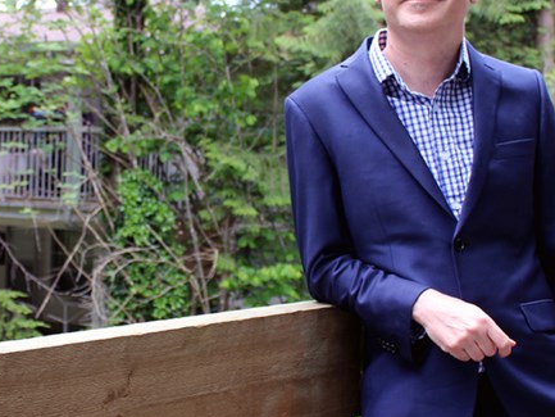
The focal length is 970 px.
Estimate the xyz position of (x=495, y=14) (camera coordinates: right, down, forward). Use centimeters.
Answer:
(226, -202, 1047)

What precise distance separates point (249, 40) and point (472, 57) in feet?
31.2

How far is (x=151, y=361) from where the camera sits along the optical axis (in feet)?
4.63

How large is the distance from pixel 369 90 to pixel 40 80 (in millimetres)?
11722

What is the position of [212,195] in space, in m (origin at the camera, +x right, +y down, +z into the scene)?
(-0.77, -0.15, 11.47)

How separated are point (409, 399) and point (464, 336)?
182 mm

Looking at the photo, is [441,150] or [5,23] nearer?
[441,150]

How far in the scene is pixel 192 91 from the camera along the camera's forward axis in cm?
1133

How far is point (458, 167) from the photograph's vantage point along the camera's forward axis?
170 cm

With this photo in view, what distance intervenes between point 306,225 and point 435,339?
1.01ft

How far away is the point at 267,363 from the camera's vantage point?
1624mm

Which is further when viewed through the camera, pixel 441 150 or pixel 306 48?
pixel 306 48

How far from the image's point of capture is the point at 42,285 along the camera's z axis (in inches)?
436

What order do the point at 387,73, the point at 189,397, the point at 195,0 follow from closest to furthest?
the point at 189,397 → the point at 387,73 → the point at 195,0

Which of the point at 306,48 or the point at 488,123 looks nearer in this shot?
the point at 488,123

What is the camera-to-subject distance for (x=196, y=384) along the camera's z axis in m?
1.49

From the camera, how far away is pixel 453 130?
5.68ft

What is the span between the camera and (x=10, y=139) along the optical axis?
47.4 feet

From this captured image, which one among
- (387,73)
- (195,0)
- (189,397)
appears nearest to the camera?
(189,397)

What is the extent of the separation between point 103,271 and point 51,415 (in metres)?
10.1

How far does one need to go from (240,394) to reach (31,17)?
1215 cm

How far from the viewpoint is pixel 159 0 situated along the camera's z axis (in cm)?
1218

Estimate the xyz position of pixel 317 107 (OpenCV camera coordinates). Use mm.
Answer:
(68, -178, 1722)
